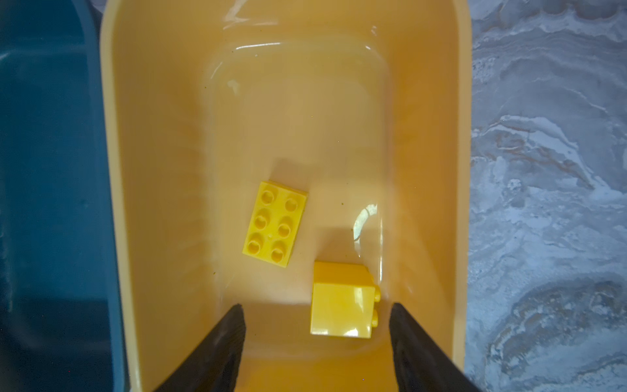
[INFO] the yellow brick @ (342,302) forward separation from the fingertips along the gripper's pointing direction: 1.2 in.
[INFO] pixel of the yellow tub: (152,170)
